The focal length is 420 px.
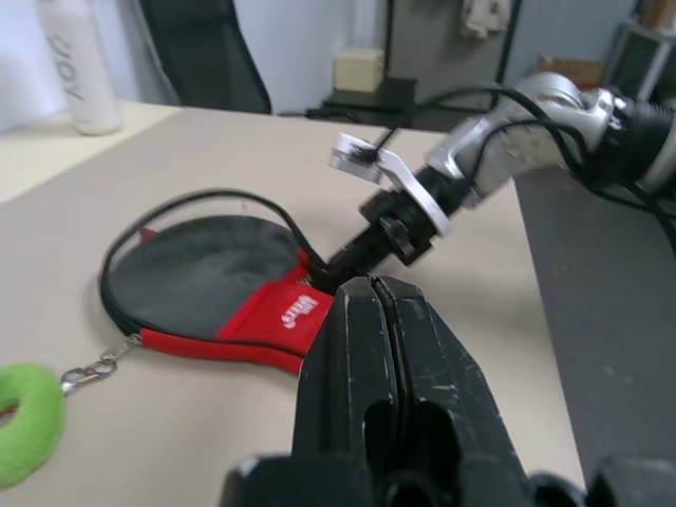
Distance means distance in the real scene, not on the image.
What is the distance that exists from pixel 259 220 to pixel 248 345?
0.173m

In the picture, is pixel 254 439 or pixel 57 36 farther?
pixel 57 36

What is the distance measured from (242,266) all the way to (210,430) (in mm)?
153

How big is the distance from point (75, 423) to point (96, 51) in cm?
61.6

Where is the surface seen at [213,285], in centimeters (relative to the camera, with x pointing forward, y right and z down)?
(35.4, -10.6, 2.6)

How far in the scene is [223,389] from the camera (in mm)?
283

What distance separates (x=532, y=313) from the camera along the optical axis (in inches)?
13.76

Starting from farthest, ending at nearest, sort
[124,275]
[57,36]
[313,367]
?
[57,36] → [124,275] → [313,367]

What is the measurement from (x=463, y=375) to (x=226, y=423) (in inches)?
9.22

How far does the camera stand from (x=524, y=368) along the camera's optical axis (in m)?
0.305

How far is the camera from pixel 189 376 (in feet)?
0.952

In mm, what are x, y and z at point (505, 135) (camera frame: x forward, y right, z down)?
(296, 120, -86)

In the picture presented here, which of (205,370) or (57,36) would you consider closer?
(205,370)

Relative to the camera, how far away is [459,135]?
0.319m

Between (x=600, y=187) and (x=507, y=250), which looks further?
(x=507, y=250)

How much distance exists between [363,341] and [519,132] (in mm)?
273

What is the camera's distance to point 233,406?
273 millimetres

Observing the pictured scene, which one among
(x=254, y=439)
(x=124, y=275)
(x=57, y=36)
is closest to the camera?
(x=254, y=439)

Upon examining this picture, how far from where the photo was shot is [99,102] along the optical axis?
0.674 m

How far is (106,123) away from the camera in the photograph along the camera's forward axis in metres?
0.681

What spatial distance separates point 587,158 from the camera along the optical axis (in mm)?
285

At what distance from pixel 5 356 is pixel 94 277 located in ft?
0.309

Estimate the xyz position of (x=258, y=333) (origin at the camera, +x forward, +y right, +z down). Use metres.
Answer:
(0.305, -0.059, 0.057)
